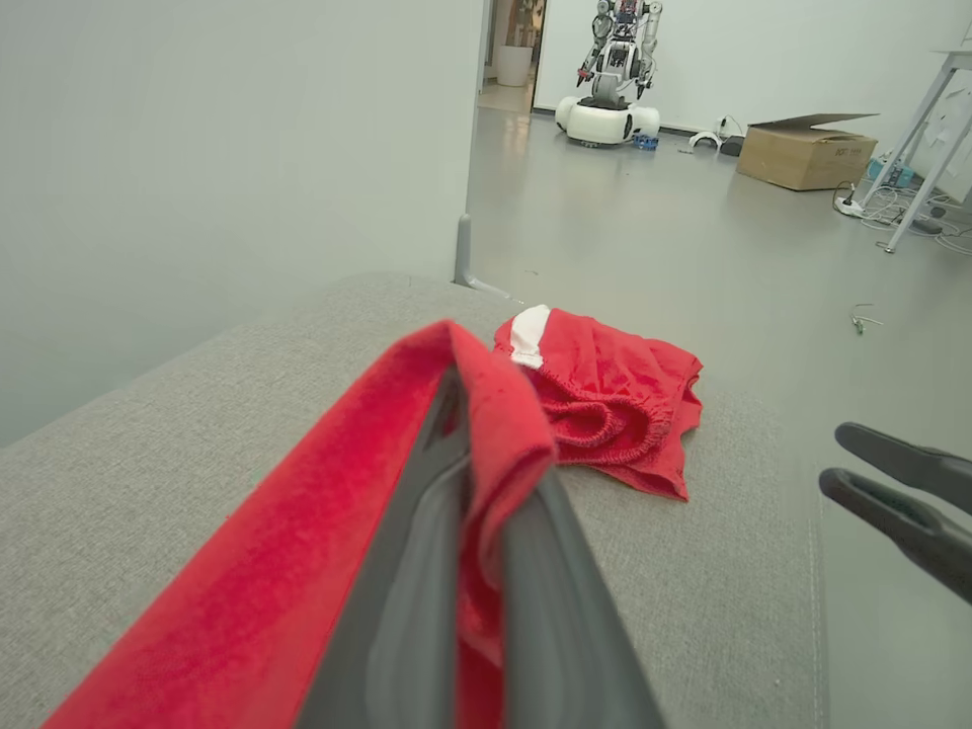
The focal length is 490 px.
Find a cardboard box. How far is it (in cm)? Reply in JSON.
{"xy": [805, 151], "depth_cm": 378.0}
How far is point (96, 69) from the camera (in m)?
0.50
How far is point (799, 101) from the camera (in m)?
4.09
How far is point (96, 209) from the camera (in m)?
0.55
